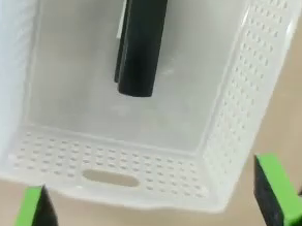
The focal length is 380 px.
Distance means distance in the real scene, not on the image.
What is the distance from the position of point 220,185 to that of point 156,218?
0.120 metres

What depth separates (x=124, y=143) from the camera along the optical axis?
1.246 feet

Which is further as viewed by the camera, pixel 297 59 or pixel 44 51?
pixel 297 59

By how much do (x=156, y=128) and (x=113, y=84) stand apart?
0.211ft

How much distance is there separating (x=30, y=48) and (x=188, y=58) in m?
0.146

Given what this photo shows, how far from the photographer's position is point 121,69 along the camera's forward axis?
293 mm

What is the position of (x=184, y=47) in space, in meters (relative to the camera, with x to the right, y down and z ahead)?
(0.031, -0.060, 0.340)

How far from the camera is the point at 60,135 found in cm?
36.5

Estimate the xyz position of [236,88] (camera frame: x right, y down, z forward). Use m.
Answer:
(0.079, -0.022, 0.339)

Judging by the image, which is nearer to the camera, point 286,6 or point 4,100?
point 286,6

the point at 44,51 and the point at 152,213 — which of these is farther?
the point at 152,213

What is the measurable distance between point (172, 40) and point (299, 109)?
16.1 cm

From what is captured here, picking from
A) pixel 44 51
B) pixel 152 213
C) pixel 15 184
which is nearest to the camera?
pixel 44 51

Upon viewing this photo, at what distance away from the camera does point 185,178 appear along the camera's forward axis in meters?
0.362

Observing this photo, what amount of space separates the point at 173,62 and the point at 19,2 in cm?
15.1

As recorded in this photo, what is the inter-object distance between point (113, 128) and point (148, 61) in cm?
10.5

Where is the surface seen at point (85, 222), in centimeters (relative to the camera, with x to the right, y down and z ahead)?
(-7.5, 12.9, 42.3)

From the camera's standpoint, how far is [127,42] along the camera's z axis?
285 millimetres

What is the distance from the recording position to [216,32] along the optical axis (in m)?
0.337

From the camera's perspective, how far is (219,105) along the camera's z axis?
365mm

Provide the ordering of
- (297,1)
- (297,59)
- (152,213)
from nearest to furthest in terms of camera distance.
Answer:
1. (297,1)
2. (297,59)
3. (152,213)

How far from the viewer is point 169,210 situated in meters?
0.425

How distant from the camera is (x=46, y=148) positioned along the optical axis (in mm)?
342
